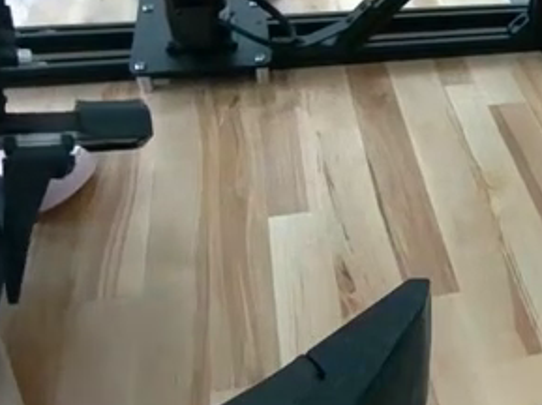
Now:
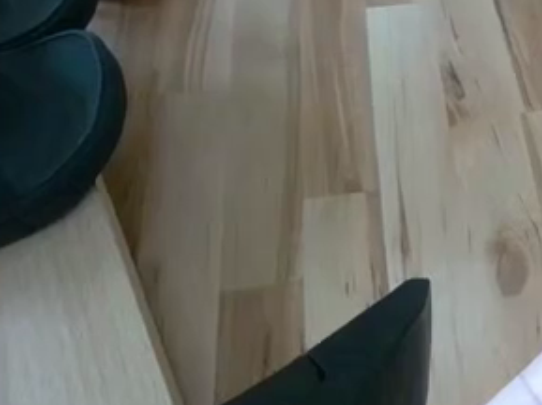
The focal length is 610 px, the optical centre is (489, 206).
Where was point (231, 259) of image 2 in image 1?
out of view
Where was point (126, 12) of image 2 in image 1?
[45, 230]
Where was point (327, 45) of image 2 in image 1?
[233, 251]
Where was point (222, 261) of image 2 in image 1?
out of view
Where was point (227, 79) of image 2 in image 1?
[140, 286]
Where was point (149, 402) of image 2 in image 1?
out of view
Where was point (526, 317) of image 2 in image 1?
out of view
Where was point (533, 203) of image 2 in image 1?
hidden
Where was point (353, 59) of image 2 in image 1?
[257, 262]
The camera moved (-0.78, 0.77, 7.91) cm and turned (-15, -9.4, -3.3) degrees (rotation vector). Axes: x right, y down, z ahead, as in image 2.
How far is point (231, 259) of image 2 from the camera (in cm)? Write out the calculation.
In image 1: out of view, so can't triangulate
Depth by eye ≈ 33.0 cm
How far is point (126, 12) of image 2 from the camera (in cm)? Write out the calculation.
In image 1: (45, 230)
Lens distortion: too large to triangulate
Depth by eye ≈ 41.4 cm
